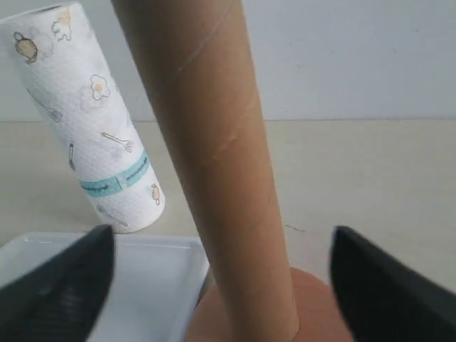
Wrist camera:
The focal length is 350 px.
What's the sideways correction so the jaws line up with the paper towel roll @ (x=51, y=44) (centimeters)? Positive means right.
-14.8
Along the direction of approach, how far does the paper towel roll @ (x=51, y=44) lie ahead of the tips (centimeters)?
22.0
